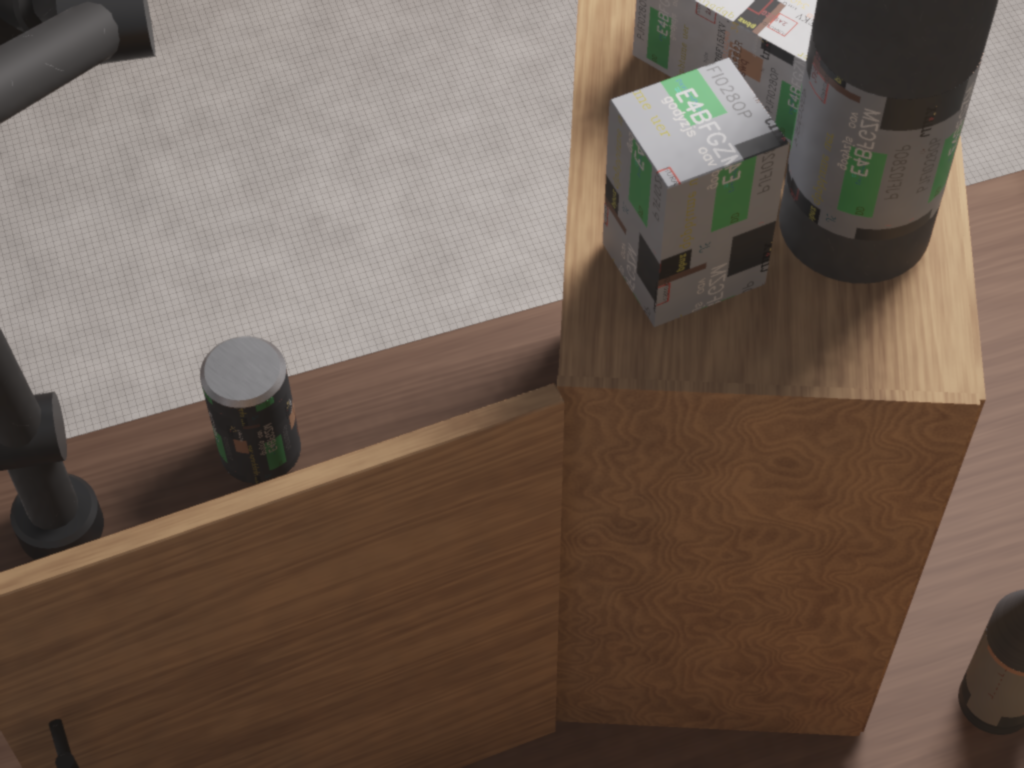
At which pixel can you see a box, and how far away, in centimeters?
(692,190), 97.4 centimeters

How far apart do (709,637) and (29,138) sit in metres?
1.72

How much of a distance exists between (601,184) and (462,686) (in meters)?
0.37

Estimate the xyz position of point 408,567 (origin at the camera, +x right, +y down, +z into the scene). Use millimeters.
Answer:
(-61, 108, 1121)

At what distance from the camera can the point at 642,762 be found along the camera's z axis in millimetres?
1404

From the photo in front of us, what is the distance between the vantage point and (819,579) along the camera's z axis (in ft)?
3.98

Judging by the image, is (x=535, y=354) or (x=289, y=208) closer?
(x=535, y=354)

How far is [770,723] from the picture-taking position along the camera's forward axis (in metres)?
1.40

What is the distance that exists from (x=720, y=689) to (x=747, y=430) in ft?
1.14

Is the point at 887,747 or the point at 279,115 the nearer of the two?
the point at 887,747

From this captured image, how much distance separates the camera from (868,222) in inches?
40.73

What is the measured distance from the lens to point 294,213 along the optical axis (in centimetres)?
263.2

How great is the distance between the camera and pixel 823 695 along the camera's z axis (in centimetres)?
135.8

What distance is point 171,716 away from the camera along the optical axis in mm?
1156

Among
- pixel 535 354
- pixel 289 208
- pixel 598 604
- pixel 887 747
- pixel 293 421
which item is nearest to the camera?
pixel 598 604

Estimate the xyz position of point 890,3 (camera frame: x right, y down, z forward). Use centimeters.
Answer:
(17.9, -18.0, 90.1)

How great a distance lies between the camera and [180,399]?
8.086 ft

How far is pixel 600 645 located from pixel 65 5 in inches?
21.96
